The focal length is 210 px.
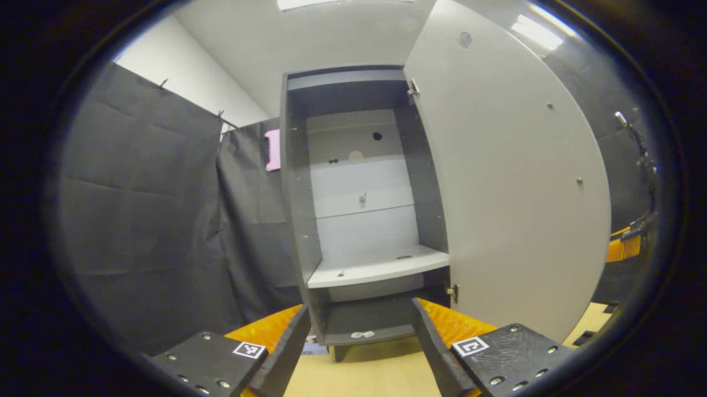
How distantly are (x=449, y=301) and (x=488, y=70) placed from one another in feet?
2.010

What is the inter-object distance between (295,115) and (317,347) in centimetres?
88.1

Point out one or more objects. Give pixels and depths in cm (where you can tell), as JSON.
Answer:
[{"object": "open cabinet", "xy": [361, 221], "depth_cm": 74.0}, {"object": "swung-open door", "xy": [510, 183], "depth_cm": 23.2}, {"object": "desk", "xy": [383, 379]}]

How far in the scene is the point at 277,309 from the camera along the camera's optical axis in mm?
934

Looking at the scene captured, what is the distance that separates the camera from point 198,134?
96.2cm

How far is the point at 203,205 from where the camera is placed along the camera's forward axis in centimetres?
93.0

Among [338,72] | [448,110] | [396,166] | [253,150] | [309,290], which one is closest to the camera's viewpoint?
[448,110]

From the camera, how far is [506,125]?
0.691 ft

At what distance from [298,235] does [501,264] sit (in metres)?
0.429

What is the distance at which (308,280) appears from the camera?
446 mm

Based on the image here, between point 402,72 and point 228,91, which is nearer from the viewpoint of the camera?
point 402,72

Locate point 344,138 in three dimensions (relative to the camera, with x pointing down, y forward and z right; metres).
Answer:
(-0.276, 0.780, -0.038)

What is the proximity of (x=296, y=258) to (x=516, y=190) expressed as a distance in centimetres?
44.4

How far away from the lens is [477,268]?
1.080 ft

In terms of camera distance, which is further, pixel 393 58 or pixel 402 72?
pixel 393 58

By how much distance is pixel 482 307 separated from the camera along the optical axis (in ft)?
0.955

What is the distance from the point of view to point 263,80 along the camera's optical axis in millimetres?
2092

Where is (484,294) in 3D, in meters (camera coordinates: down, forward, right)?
(0.215, 0.292, 0.260)
